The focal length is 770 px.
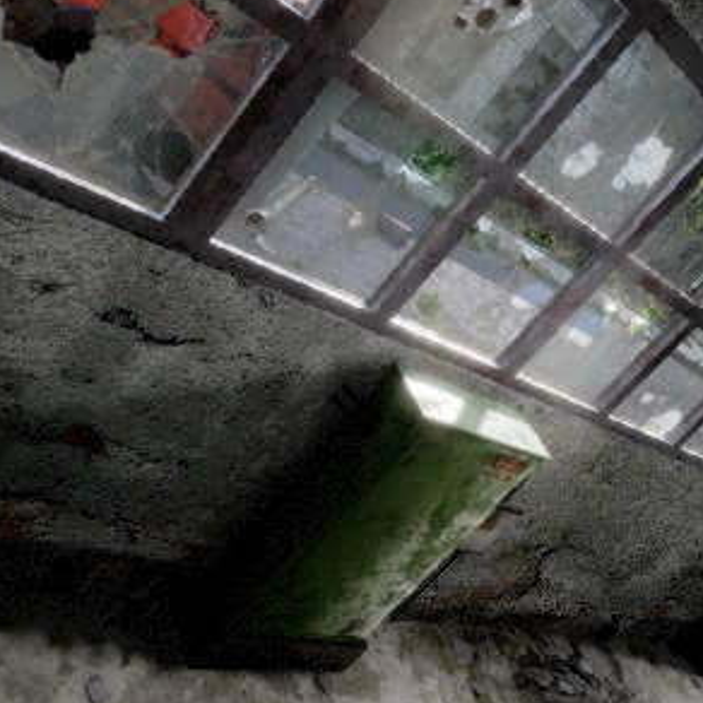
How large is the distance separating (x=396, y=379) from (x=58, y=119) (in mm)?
6394

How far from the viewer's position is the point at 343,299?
4.55m

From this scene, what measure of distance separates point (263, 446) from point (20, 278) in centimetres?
192

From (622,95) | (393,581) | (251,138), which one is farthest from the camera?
(622,95)

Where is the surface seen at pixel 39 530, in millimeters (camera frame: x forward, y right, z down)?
(4960, -1809, 1027)

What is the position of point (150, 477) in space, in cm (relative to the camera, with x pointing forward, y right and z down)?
(496, -119, 74)

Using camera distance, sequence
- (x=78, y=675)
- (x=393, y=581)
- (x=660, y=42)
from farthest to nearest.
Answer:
(x=393, y=581) → (x=78, y=675) → (x=660, y=42)

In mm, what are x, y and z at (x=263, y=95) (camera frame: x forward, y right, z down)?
(3526, -394, -1198)

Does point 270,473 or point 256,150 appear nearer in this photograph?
point 256,150

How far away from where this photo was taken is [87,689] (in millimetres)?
5047

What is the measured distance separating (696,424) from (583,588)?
242 cm

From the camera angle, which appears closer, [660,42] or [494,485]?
[660,42]

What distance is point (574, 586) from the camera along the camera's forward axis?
8.26m

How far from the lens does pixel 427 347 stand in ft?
16.6

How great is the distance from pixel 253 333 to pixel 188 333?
1.17 ft

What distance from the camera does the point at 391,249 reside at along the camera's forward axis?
16.4 meters

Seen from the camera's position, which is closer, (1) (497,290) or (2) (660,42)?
(2) (660,42)

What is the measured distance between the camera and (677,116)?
35.5m

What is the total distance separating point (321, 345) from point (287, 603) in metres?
1.96

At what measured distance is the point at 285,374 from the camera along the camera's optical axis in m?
4.74

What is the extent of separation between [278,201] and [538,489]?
7887 millimetres

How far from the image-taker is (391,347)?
16.0ft

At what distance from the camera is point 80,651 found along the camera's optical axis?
17.1 ft
